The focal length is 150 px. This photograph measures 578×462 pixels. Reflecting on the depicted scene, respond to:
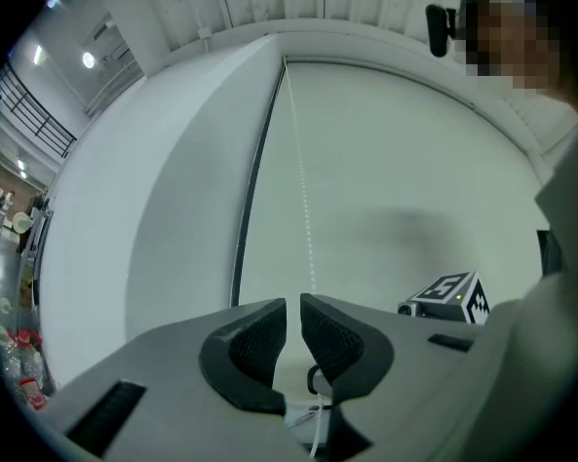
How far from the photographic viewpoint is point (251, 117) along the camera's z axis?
35.4 cm

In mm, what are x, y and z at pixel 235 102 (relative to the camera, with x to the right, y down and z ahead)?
(-123, -292, 258)

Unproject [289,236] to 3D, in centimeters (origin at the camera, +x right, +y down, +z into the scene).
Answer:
(0.2, 1.1, 29.7)

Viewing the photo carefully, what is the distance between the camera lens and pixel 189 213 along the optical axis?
0.625 feet

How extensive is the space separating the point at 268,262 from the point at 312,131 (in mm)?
388

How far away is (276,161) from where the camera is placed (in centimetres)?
35.7

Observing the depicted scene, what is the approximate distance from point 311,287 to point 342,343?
20.7 centimetres

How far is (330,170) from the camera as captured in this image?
0.335 m

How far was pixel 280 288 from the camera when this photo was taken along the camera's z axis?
0.269 m

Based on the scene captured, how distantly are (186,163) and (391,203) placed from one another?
1.326 feet

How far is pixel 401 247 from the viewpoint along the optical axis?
10.54 inches

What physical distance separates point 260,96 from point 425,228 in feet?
2.069

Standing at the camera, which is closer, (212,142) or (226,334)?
(226,334)

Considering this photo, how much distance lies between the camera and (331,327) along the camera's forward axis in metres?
0.071

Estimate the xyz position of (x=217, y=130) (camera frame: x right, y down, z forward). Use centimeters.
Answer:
(-13.3, -18.8, 22.5)

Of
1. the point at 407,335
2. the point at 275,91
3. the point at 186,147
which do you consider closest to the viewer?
the point at 407,335

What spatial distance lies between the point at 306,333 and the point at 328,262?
0.628ft

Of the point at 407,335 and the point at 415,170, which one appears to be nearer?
the point at 407,335

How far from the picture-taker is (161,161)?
0.425ft

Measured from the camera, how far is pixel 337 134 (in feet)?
1.212

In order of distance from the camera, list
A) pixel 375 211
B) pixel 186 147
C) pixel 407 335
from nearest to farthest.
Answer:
pixel 407 335, pixel 186 147, pixel 375 211

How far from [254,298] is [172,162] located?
0.857 feet

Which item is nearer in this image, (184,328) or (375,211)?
(184,328)
